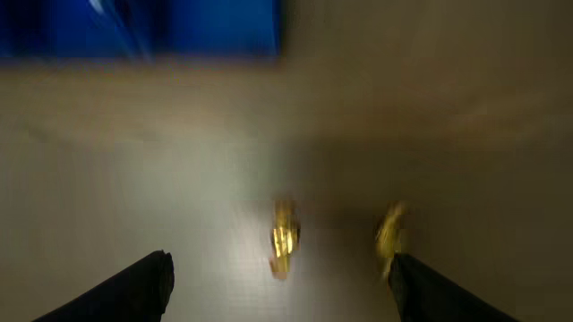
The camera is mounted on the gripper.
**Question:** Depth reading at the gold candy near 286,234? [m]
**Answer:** Approximately 0.231 m.

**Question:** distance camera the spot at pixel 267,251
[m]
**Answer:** Depth: 0.231 m.

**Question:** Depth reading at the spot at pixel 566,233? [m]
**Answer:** About 0.231 m from the camera.

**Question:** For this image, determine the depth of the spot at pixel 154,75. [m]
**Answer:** 0.233 m.

